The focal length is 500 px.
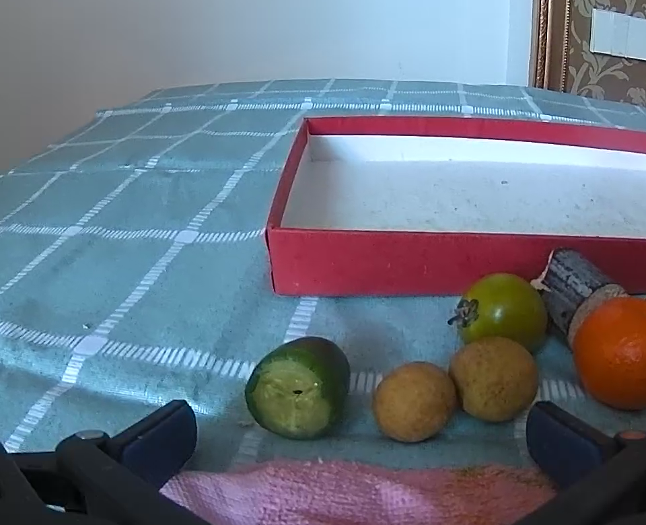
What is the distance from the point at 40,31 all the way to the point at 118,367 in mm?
885

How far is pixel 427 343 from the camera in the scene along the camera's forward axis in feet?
0.640

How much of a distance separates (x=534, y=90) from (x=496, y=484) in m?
0.637

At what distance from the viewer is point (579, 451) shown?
0.097 metres

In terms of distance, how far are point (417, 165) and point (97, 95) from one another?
29.27 inches

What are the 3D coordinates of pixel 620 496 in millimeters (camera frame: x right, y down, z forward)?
(50, 39, 67)

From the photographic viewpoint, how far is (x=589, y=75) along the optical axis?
812 millimetres

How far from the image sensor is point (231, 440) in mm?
155

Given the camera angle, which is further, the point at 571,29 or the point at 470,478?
the point at 571,29

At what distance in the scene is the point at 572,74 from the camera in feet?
2.654

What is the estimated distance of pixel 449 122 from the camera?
36.1cm

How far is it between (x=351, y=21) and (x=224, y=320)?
76.9 centimetres

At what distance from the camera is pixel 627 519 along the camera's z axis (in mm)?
56

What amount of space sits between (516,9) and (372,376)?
2.885ft

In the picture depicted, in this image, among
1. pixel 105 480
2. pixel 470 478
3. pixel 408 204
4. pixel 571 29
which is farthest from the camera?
pixel 571 29

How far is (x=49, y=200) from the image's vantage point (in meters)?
0.356

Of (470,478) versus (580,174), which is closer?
(470,478)

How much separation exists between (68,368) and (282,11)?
2.592ft

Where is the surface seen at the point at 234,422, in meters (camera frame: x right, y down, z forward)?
(-0.031, 0.054, 0.164)

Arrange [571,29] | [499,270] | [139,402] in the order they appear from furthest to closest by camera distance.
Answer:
[571,29] → [499,270] → [139,402]

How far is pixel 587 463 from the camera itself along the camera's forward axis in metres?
0.093

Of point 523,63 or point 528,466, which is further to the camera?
point 523,63

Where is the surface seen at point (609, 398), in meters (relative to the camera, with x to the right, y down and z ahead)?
(0.097, 0.046, 0.146)
